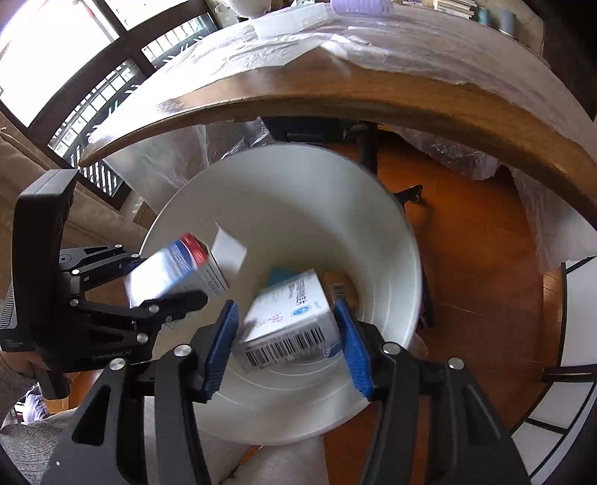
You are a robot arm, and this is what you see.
measured depth of the white barcode box seen at 287,328	97 millimetres
the white round bin seen at 391,239 depth	165 millimetres
distance from camera to point 331,400	154 millimetres
point 462,309-point 285,131 closer to camera	point 285,131
point 375,85/point 248,146 closer to camera	point 375,85
point 100,306 range from camera	101 millimetres
